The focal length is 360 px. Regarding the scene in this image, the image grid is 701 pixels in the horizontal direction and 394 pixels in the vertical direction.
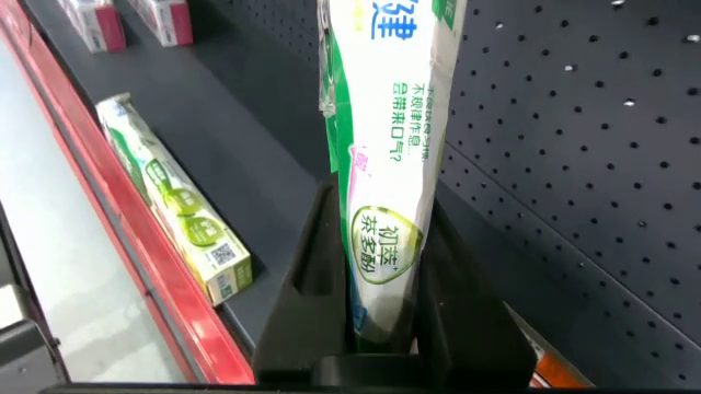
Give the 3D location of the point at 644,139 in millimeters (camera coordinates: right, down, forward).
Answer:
(226, -44, 268)

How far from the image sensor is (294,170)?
1.260ft

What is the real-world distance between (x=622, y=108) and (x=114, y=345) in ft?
4.239

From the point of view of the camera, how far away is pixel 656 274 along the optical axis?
301mm

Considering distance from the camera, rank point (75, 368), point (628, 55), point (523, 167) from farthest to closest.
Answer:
point (75, 368) > point (523, 167) > point (628, 55)

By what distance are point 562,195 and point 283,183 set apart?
0.888 feet

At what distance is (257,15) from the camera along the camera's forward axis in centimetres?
52.0

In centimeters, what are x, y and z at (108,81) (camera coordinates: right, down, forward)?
(-27.0, -13.3, 40.8)

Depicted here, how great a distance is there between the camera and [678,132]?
0.251 m

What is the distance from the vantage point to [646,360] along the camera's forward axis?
335 millimetres

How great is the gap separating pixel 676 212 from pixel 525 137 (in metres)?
0.127

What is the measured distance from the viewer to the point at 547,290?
1.189 feet

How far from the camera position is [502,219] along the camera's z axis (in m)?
0.391

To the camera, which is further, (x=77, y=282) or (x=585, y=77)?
(x=77, y=282)

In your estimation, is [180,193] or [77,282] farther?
[77,282]

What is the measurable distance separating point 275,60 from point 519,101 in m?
0.315

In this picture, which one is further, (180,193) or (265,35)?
(265,35)

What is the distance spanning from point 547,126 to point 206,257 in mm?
307

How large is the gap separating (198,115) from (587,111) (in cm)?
38.0

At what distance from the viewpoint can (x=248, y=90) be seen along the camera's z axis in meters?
0.441

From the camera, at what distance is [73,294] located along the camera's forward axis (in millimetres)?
1116

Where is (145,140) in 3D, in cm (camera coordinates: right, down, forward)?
(-18.0, -5.1, 32.1)

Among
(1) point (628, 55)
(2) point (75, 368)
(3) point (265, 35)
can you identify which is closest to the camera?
(1) point (628, 55)
